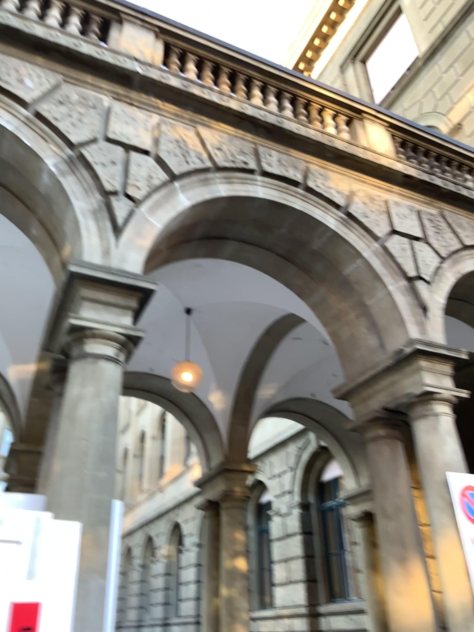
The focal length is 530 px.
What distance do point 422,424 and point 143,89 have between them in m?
3.87

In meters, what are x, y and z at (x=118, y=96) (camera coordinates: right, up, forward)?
(-1.04, 1.89, 4.71)

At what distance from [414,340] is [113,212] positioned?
9.56ft

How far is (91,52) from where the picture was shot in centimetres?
450

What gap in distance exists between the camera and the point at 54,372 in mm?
3938

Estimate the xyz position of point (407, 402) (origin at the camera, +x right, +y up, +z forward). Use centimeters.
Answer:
(153, -83, 474)

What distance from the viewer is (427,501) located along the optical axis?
14.1 ft

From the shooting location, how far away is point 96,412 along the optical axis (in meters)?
3.22

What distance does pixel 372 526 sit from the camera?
4.96 metres

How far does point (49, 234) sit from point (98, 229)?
2.77ft

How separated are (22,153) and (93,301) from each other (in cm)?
148

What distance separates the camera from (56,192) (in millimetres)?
4121

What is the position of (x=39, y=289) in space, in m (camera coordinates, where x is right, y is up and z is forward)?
(-1.64, 0.17, 4.43)

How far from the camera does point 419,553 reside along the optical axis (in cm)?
428

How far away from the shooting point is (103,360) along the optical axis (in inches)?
135

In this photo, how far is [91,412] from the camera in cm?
321
